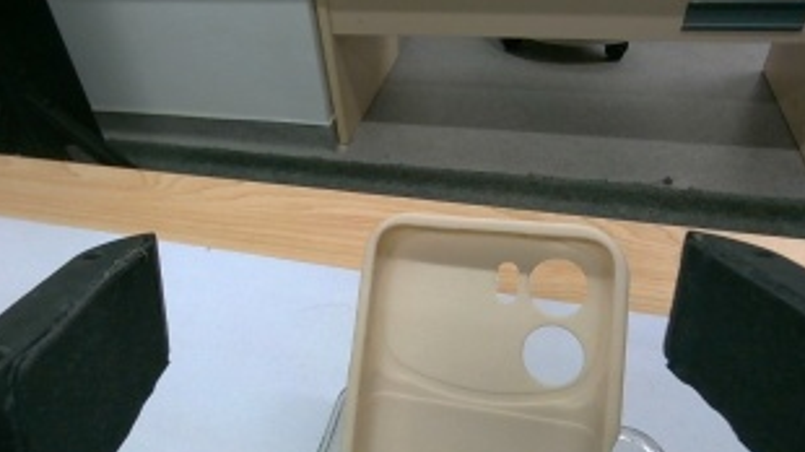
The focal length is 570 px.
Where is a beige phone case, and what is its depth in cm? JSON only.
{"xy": [486, 364], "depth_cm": 17.8}
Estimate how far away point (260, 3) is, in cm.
136.0
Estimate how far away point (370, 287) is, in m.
0.19
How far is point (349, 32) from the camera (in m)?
1.38
